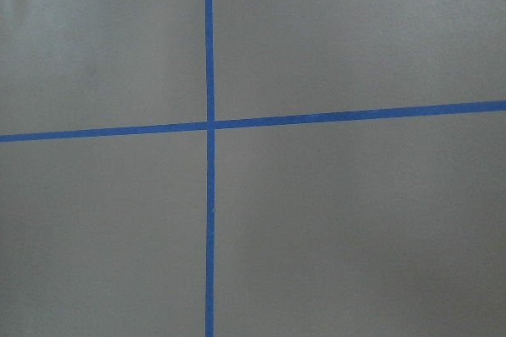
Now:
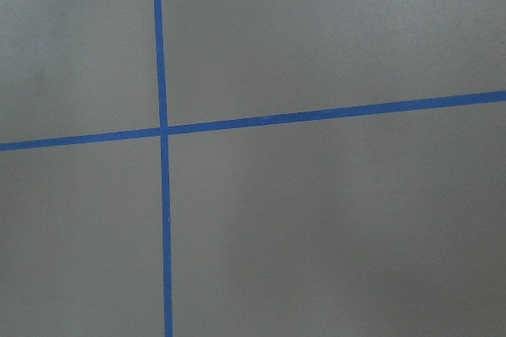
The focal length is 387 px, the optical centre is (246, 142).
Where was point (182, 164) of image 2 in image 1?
[227, 158]
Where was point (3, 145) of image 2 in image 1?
[55, 133]
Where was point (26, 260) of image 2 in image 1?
[74, 243]
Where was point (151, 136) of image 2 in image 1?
[198, 129]
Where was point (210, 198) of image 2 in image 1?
[254, 191]
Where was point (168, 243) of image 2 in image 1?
[212, 233]
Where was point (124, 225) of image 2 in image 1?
[169, 214]
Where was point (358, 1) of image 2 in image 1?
[408, 4]
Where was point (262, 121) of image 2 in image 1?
[308, 119]
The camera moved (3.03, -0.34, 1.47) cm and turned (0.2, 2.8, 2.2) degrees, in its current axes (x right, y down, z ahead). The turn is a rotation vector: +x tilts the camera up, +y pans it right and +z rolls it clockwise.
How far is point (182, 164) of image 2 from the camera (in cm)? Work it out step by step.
Same point in image 1: (227, 158)
Lens distortion: small
Corrected for the turn = (227, 158) rotated by (-0.2, -2.8, -2.2) degrees = (209, 160)
Disparity in x = 209 - 182 = 27 px
Pixels from centre = 209 - 246 = -37 px
Depth = (focal length * move right - pixels from centre * move ahead) / disparity = (387 * 3.03 - (-37) * 1.47) / 27 = (1172.61 - (-54.39)) / 27 = 1227 / 27 = 45.4 cm
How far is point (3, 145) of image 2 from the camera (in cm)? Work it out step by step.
Same point in image 1: (55, 133)
Lens distortion: small
Corrected for the turn = (55, 133) rotated by (-0.2, -2.8, -2.2) degrees = (31, 142)
Disparity in x = 31 - 3 = 28 px
Pixels from centre = 31 - 246 = -215 px
Depth = (focal length * move right - pixels from centre * move ahead) / disparity = (387 * 3.03 - (-215) * 1.47) / 28 = (1172.61 - (-316.05)) / 28 = 1488.66 / 28 = 53.2 cm
